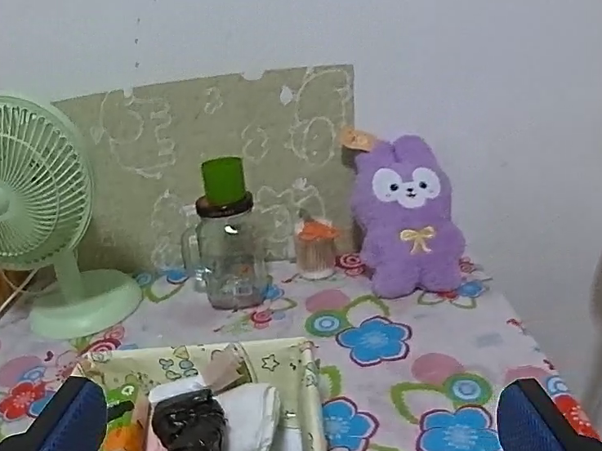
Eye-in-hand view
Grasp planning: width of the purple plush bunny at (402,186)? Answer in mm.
119 mm
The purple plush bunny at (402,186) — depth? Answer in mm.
638 mm
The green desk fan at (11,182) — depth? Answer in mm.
471 mm
